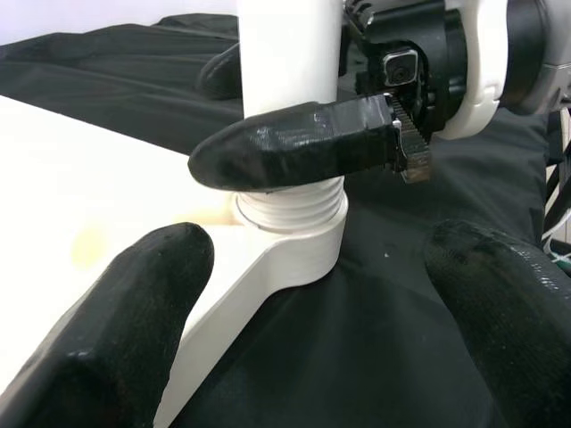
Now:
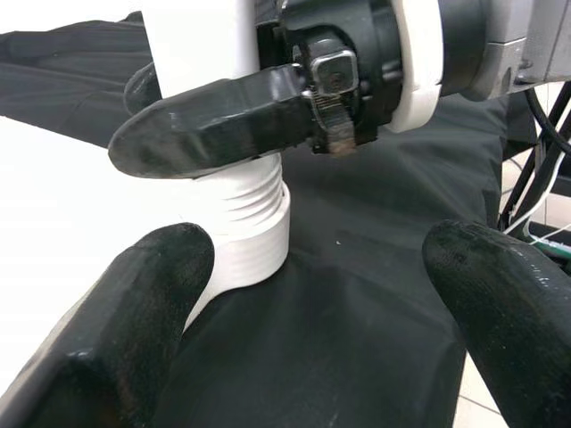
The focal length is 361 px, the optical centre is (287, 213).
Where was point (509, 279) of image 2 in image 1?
on the gripper
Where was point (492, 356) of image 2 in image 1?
on the gripper
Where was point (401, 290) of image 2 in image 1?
hidden
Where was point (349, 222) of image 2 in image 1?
[396, 235]
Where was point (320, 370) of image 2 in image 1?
[378, 384]
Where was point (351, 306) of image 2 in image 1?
[404, 320]
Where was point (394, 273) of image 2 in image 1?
hidden
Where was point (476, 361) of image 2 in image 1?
on the gripper
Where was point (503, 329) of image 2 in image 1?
on the gripper
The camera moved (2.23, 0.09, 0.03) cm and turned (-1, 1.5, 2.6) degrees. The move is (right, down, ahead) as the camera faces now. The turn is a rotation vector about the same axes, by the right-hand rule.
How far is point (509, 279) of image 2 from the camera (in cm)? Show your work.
In image 1: it moves with the camera, so can't triangulate
Depth ≈ 6.8 cm
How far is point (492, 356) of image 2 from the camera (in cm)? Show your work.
In image 1: it moves with the camera, so can't triangulate
Depth ≈ 7.2 cm
